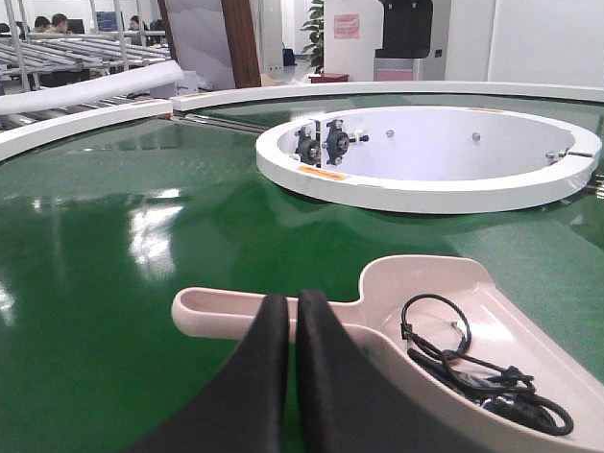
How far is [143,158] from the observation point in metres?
0.915

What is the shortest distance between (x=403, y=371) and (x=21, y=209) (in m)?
0.613

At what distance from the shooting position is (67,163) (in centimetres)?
89.6

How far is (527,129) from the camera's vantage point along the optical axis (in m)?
0.993

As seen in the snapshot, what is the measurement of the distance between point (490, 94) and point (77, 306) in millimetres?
1477

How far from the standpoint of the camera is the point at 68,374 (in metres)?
0.358

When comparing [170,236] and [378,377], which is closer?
[378,377]

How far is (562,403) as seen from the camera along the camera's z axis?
32.8 cm

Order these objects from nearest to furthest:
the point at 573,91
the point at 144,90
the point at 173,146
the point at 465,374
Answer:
the point at 465,374, the point at 173,146, the point at 573,91, the point at 144,90

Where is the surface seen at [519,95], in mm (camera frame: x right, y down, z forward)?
(687, -417, 1509)

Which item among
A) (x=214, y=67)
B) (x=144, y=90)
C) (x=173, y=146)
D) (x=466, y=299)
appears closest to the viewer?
(x=466, y=299)

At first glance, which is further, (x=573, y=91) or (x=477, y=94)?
(x=477, y=94)

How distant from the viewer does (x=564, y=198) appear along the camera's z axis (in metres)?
0.668

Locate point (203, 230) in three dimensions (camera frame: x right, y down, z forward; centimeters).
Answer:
(-12.6, 0.6, 59.8)

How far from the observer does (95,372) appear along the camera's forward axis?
0.360 metres

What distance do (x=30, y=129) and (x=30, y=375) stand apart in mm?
820

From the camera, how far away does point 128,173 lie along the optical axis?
2.713 ft

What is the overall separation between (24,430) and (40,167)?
683 mm

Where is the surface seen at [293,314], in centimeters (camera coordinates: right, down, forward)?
(-0.6, 5.9, 32.2)

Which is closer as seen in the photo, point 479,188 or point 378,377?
point 378,377

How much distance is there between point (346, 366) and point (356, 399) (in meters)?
0.011

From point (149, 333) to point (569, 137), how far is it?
2.619ft

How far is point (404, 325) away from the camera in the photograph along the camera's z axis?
377 millimetres
